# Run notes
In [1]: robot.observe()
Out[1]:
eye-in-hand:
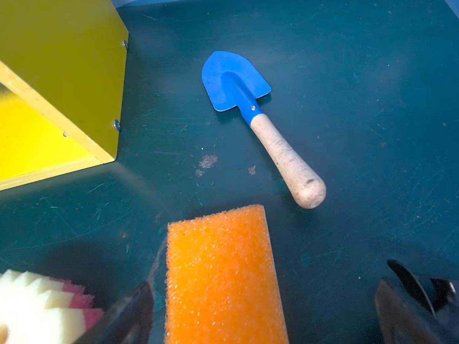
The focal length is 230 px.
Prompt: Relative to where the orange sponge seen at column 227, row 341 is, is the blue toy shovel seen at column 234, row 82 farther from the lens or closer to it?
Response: farther

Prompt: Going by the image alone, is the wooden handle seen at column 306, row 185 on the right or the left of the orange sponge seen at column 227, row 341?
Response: right

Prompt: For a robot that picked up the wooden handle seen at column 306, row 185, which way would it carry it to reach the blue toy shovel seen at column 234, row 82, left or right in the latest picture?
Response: left

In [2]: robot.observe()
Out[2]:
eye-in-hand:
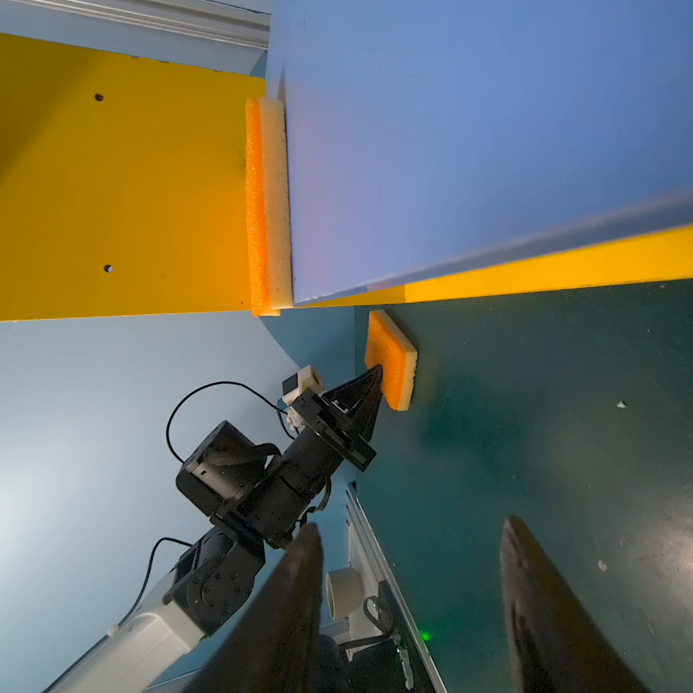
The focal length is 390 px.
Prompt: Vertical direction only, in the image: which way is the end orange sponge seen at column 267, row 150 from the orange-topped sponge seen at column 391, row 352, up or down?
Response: up

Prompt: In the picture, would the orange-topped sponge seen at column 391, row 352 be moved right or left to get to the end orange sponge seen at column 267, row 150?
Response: left

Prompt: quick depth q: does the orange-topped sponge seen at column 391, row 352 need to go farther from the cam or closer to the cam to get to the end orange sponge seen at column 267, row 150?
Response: closer

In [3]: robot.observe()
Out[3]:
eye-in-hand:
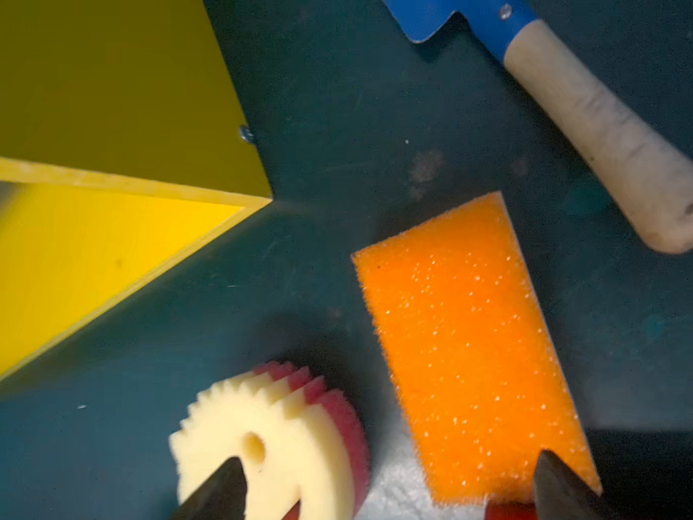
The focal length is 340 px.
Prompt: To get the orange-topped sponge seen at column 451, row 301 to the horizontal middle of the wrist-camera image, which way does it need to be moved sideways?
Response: left

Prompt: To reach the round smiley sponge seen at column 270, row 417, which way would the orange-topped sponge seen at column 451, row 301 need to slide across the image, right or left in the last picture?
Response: left

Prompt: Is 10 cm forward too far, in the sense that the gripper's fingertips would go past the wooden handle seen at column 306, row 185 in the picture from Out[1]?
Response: yes

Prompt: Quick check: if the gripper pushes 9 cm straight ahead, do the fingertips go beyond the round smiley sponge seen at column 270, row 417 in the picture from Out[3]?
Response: yes

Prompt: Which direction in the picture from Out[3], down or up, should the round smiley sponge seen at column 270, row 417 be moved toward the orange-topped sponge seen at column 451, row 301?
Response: up

